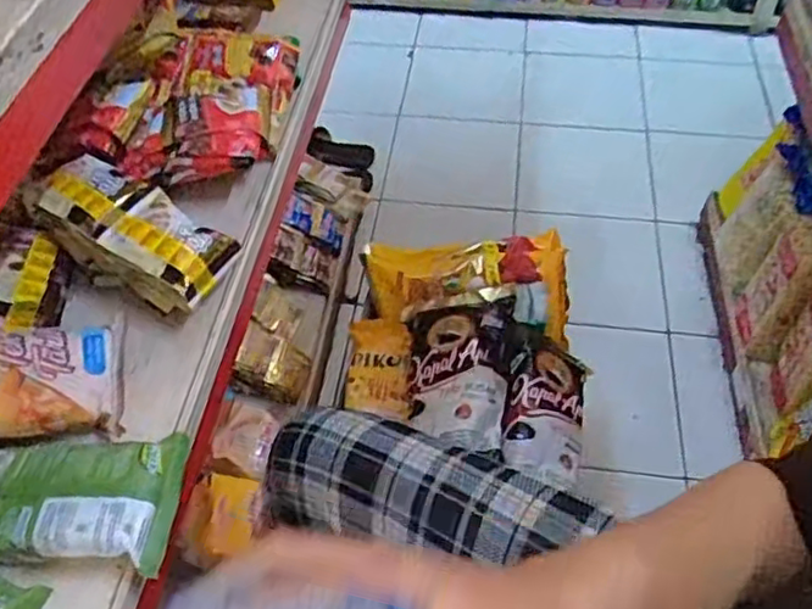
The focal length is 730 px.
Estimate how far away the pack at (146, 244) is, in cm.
76.7
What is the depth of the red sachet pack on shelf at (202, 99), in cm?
87.8
